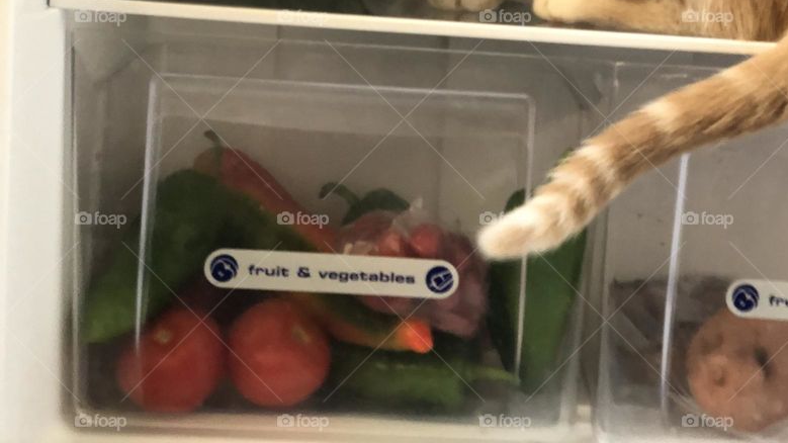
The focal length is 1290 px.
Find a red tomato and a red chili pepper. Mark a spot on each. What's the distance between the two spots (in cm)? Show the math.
Red tomato: at (173, 363), depth ≈ 69.6 cm
Red chili pepper: at (262, 190), depth ≈ 70.7 cm
Difference across the image ≈ 10.3 cm
Depth difference = 70.7 − 69.6 = 1.1 cm
Total distance = √(difference across the image² + depth difference²) = √(10.3² + 1.1²) = 10.4 cm
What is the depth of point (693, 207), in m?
0.726
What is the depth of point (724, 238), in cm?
72.5
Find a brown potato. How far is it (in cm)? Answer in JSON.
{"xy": [751, 369], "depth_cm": 70.8}
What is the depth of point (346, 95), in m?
0.733
